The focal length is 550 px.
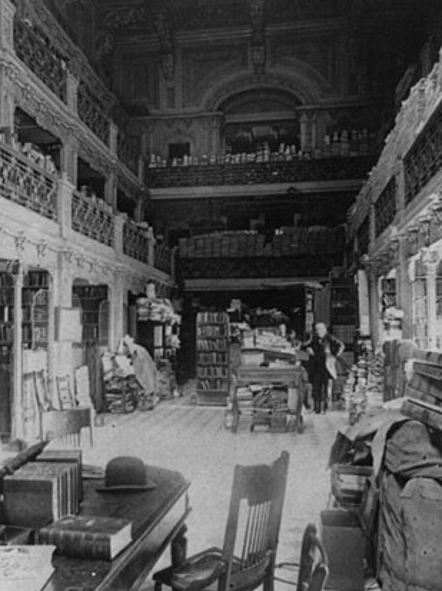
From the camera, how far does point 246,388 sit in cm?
808

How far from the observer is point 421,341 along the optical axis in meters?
6.77

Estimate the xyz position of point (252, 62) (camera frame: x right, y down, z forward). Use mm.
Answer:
(833, -6238, 14794)

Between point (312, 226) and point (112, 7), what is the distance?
23.4 feet

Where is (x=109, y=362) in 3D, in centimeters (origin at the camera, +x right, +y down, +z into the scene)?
(-201, 121, 991)

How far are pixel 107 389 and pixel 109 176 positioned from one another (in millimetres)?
5225

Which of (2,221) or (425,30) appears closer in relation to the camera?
(2,221)

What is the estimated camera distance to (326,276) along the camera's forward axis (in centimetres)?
1433

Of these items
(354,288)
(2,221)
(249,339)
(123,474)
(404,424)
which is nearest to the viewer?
(123,474)

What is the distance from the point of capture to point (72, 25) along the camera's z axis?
1099 centimetres

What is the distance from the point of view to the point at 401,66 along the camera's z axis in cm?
1333

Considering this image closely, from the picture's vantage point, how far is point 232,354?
9.94 m

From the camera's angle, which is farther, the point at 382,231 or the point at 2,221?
the point at 382,231

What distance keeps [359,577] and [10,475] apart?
2224mm

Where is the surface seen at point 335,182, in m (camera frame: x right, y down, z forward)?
(2.90, -2.88, 14.18)

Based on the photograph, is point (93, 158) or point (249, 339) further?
point (93, 158)

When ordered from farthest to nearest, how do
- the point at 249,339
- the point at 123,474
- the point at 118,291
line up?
the point at 118,291 > the point at 249,339 > the point at 123,474

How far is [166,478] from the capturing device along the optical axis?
107 inches

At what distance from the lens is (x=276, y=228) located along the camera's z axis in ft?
52.4

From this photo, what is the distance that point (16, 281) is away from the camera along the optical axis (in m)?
7.04

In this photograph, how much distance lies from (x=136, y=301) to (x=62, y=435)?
27.0ft

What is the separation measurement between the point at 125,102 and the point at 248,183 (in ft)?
13.1

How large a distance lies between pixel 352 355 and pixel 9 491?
10.7 meters
